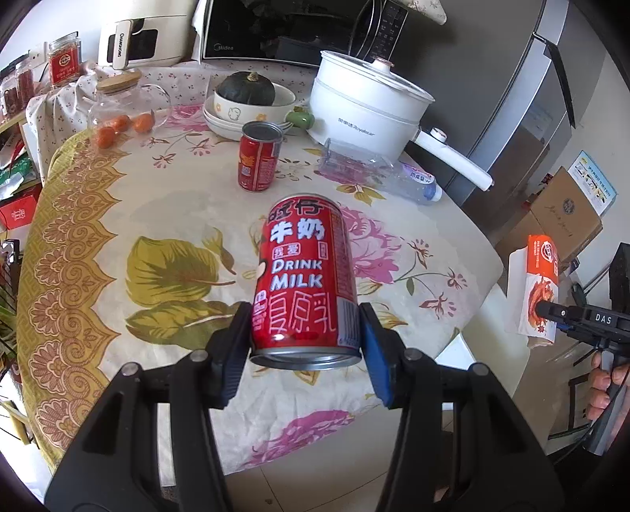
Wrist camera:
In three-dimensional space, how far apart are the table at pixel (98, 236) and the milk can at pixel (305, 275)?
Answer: 26.6 centimeters.
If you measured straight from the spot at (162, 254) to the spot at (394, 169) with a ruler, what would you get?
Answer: 34.2 centimeters.
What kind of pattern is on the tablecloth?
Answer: It has a floral pattern with flowers and leaves, plus an ornate decorative border along one side.
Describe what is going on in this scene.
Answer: A black two-fingered gripper is positioned around a red can above a table with a patterned cloth. Another can, a white electric pot, a clear plastic bottle, bowls and a glass jug are also on the table. Kitchen appliances stand behind it, and a hand holds a black device at the right.
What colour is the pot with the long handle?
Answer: White
